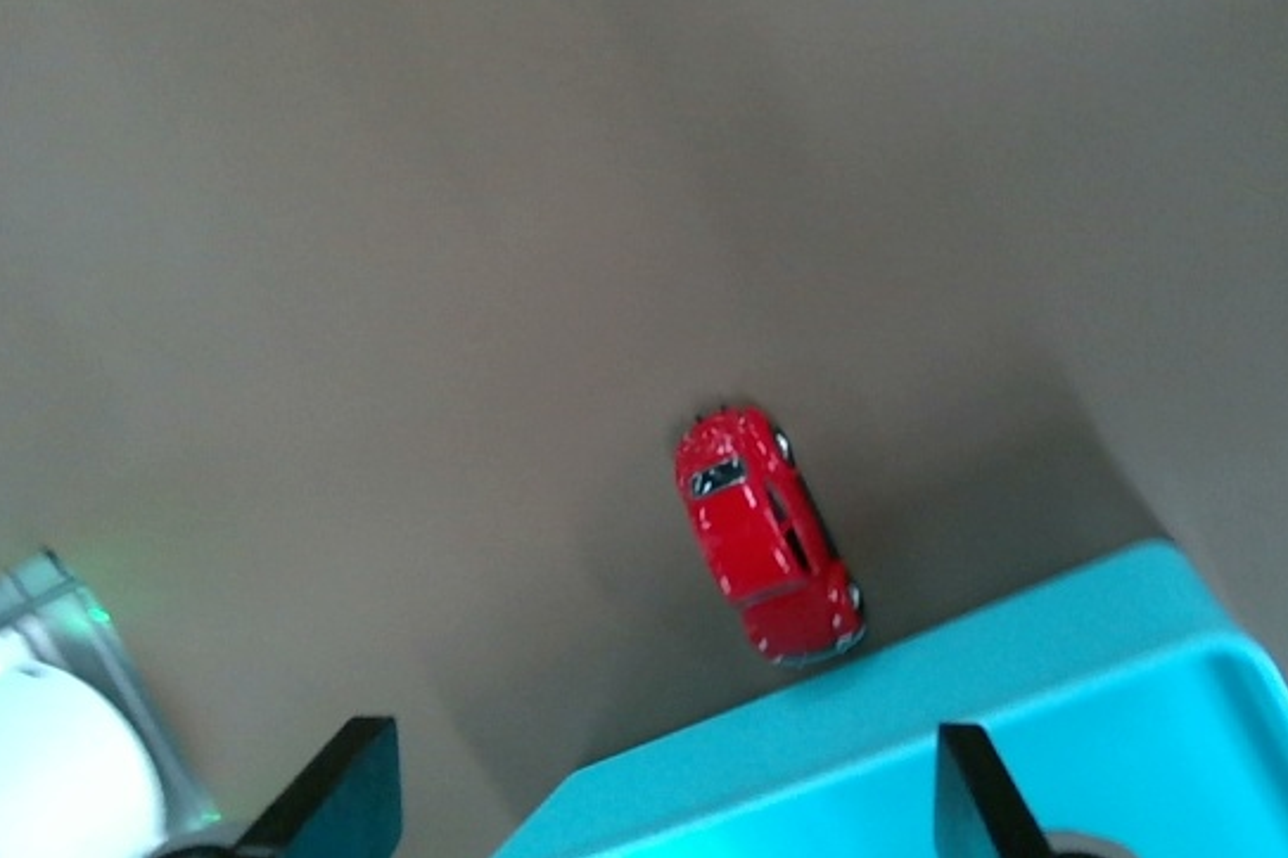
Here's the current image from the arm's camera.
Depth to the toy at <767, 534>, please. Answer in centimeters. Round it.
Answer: 32 cm
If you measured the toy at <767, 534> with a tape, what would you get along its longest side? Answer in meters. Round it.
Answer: 0.10 m
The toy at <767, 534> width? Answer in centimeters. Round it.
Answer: 4 cm
